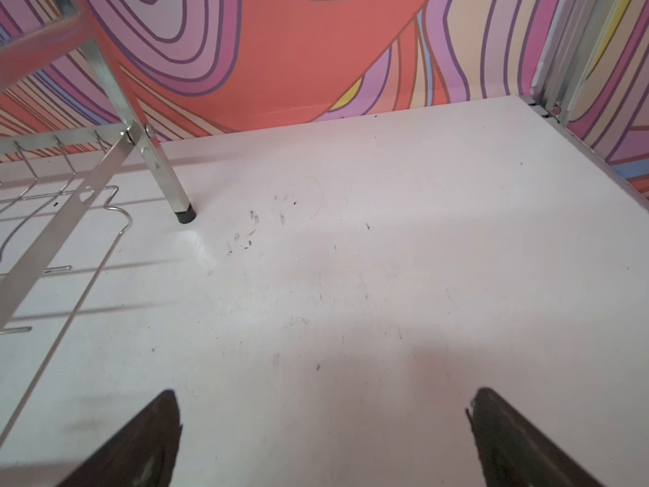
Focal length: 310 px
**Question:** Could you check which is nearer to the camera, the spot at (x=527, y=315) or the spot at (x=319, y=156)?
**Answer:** the spot at (x=527, y=315)

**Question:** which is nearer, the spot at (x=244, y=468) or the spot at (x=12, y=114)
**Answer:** the spot at (x=244, y=468)

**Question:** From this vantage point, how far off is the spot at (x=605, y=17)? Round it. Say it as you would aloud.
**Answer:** thirty-one centimetres

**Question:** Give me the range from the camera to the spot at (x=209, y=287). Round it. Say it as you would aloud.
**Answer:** twenty-three centimetres

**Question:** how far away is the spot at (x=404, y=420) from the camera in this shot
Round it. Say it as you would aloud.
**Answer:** sixteen centimetres

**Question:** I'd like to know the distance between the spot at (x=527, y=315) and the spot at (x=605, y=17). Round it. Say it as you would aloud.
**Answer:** thirty-three centimetres

